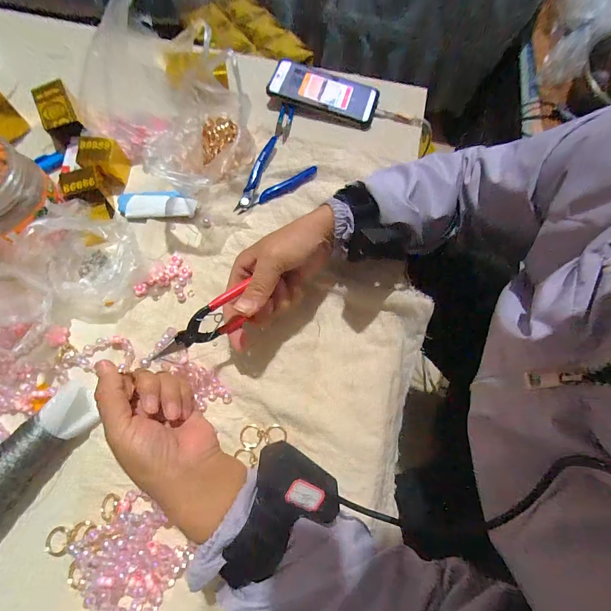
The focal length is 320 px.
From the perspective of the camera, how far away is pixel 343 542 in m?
0.248

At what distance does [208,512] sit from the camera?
0.737ft

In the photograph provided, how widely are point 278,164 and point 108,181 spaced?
22.7cm

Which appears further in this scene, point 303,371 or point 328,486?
point 303,371

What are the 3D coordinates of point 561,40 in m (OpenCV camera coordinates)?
(0.606, -0.633, 0.798)

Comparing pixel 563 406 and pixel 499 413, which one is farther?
pixel 499 413

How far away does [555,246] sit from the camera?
24.0 cm

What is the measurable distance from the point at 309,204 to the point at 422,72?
1.086 m

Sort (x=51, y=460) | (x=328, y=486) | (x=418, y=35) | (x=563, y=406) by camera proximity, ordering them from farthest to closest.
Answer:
1. (x=418, y=35)
2. (x=51, y=460)
3. (x=328, y=486)
4. (x=563, y=406)

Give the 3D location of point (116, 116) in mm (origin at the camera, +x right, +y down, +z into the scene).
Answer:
(-266, -265, 431)

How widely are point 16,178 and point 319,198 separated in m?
0.332

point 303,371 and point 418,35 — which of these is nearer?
point 303,371

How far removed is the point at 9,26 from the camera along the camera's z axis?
490mm

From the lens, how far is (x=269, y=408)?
0.324 meters

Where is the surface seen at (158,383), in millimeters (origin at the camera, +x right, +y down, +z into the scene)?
(-127, 67, 263)

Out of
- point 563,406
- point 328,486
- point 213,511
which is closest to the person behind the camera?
point 563,406

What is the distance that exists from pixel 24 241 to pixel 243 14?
845mm

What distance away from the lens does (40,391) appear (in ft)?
0.999

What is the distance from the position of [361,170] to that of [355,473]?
0.380m

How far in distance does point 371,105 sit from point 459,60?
921 millimetres

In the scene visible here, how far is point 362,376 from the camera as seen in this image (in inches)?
13.63

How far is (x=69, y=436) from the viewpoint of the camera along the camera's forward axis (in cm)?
28.9

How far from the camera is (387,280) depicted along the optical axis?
0.386 metres
